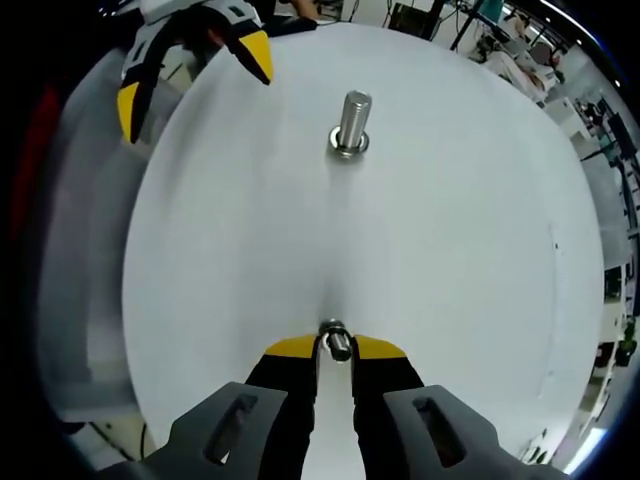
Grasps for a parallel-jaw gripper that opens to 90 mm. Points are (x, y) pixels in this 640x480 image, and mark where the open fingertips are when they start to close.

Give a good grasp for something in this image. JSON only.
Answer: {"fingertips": [[318, 120], [386, 131]]}

